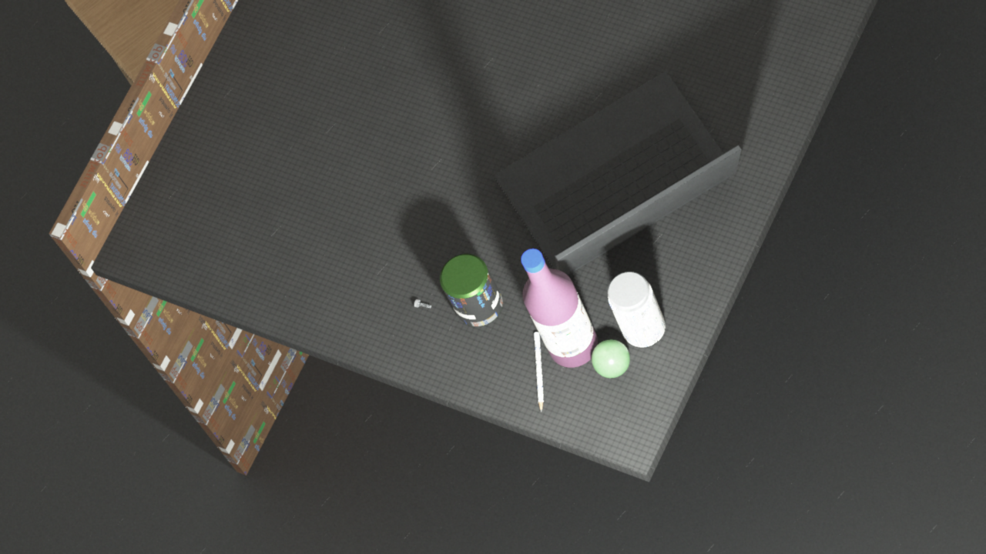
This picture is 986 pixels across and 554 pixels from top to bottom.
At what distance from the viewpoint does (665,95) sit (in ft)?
15.64

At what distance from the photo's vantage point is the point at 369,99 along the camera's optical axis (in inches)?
192.74

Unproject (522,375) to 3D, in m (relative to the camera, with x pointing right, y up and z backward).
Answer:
(0.045, -0.147, -4.630)

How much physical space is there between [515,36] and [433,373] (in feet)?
1.92

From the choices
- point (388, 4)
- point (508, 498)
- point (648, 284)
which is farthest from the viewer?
point (508, 498)

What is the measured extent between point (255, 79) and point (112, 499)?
1.07m

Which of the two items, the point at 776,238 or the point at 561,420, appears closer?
the point at 561,420

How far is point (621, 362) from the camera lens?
4.55 meters

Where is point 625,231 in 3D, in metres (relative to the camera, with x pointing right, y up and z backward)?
(0.197, 0.068, -4.601)

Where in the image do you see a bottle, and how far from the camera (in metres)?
[558,312], 4.451 metres

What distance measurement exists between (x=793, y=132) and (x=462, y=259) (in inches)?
21.61

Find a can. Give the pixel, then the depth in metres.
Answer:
(471, 289), 4.585 metres

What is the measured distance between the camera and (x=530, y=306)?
445.7cm

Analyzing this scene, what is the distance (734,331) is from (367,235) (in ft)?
3.28

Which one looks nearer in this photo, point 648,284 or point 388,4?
point 648,284

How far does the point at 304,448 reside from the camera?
18.497 feet

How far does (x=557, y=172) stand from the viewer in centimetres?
475.1

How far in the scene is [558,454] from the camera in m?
5.52

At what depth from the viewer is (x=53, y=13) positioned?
6175 mm
